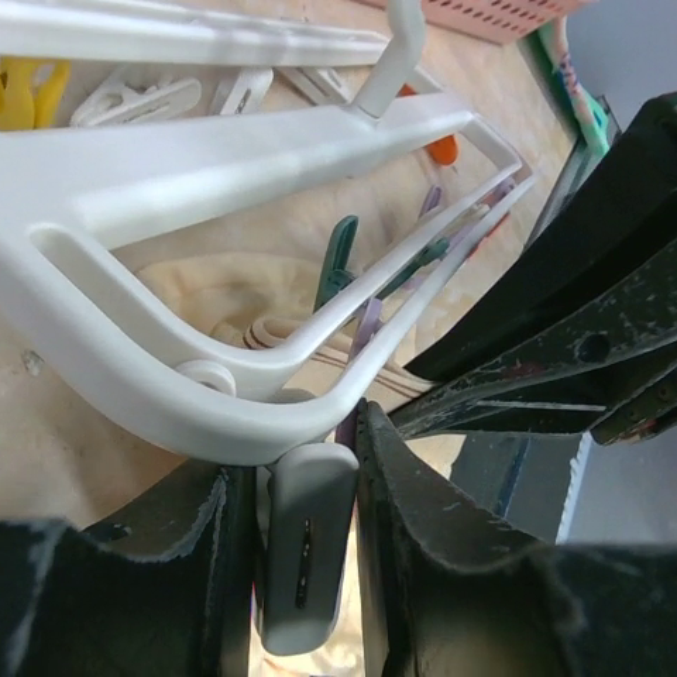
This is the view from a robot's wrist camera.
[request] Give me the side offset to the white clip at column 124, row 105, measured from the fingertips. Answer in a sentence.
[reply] The lateral shift required before the jaws line up with the white clip at column 124, row 105 is 6.7 cm left.
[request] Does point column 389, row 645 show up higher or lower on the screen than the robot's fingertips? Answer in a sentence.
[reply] Point column 389, row 645 is lower in the image.
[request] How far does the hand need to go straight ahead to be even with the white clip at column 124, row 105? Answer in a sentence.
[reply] In the pointing direction, the distance still to close between the jaws and the white clip at column 124, row 105 is 12.7 cm.
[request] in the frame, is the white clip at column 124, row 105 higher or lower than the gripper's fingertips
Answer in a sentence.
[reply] In the frame, the white clip at column 124, row 105 appears higher than the gripper's fingertips.
